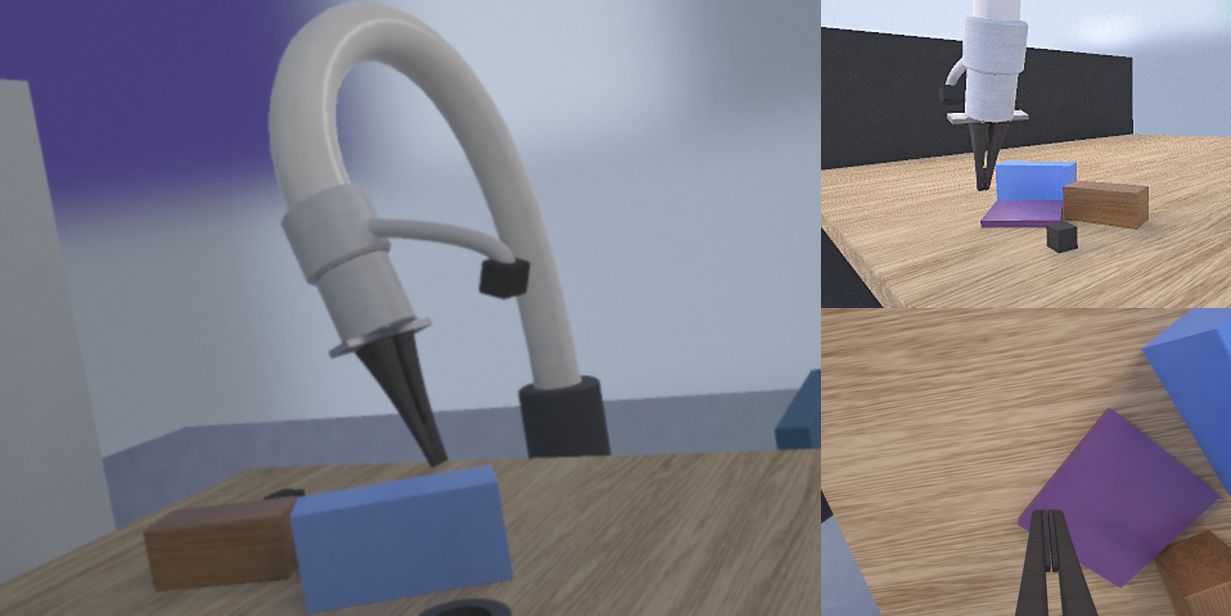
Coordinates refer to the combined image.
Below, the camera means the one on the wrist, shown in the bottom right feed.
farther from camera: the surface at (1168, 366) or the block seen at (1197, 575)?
That would be the block seen at (1197, 575).
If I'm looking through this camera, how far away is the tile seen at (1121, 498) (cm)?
16.3 cm from the camera.
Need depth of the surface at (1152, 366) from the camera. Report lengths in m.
About 0.144 m.
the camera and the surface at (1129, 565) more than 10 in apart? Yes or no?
No
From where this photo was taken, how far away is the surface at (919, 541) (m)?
Its depth is about 0.186 m.
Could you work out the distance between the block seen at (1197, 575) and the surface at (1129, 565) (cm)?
About 4.2 cm, straight-line.
